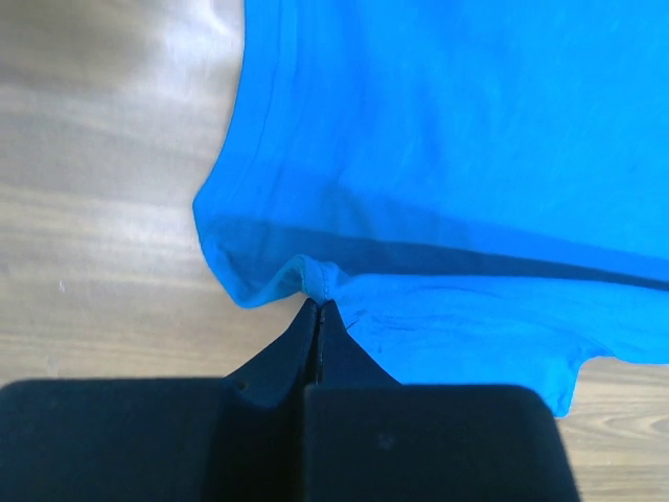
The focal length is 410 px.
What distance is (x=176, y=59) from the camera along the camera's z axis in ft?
0.570

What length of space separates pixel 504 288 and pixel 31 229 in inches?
9.82

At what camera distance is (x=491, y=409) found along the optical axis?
0.031 m

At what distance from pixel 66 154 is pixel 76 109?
0.068 ft

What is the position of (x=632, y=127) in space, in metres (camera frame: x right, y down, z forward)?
(0.159, -0.069, 0.218)

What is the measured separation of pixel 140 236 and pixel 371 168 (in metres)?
0.118

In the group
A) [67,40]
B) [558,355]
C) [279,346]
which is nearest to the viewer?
[279,346]

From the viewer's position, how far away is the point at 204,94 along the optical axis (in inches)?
7.12

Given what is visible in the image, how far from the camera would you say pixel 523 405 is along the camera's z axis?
32 millimetres

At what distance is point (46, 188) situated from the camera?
0.606 ft

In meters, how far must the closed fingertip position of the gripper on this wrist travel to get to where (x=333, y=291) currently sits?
0.072

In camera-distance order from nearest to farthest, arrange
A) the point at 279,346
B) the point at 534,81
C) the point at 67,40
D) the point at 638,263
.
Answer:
the point at 279,346 → the point at 67,40 → the point at 534,81 → the point at 638,263

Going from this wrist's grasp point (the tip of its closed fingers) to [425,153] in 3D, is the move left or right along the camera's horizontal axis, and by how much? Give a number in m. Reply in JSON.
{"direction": "right", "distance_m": 0.051}

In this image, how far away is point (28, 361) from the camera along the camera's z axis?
8.45 inches

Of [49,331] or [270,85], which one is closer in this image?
[270,85]

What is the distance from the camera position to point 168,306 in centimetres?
21.6

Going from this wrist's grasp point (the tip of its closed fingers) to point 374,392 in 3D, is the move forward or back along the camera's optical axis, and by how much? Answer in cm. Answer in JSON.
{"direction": "back", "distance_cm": 11.7}

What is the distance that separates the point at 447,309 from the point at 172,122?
0.176 metres

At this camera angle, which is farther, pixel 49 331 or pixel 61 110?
pixel 49 331

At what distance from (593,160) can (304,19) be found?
0.168m

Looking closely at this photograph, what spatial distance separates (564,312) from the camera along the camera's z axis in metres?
0.254

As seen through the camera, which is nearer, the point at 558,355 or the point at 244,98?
the point at 244,98

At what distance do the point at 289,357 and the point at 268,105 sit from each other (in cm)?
13.3

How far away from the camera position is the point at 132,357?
8.80 inches

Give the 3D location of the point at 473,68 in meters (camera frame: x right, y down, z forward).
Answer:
(0.064, -0.089, 0.193)

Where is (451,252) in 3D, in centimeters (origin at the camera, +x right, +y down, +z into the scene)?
(6.4, -0.2, 22.8)

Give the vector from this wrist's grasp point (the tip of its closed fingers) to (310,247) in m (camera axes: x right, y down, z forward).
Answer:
(-0.007, -0.023, 0.065)
